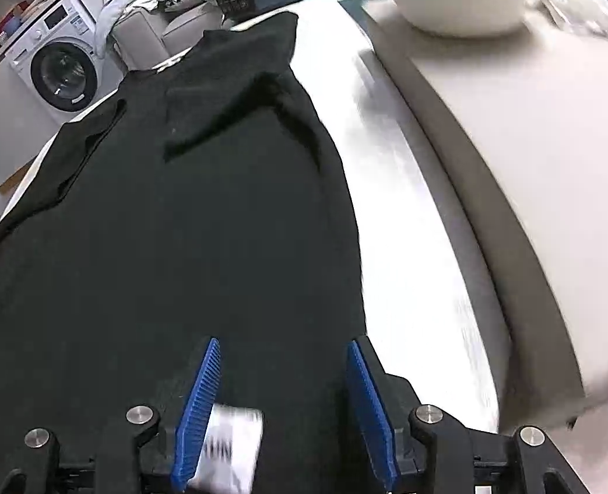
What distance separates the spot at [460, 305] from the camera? 15.6 centimetres
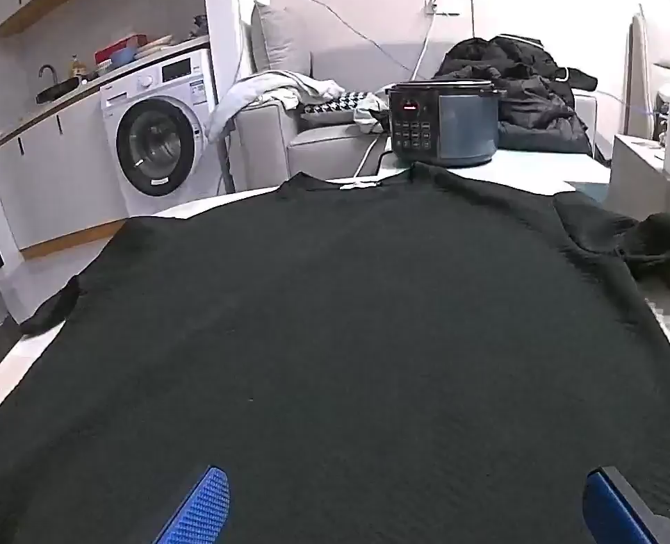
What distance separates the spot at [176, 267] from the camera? 38.3 centimetres
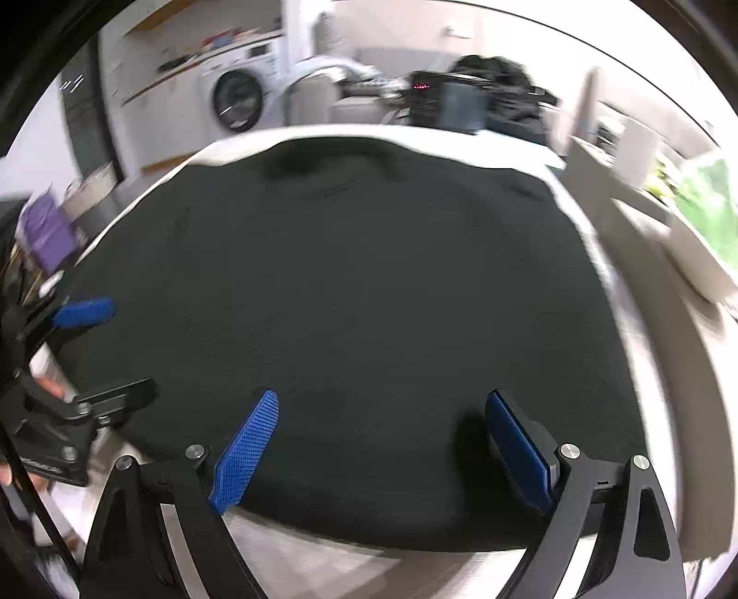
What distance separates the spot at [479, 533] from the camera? 8.6 centimetres
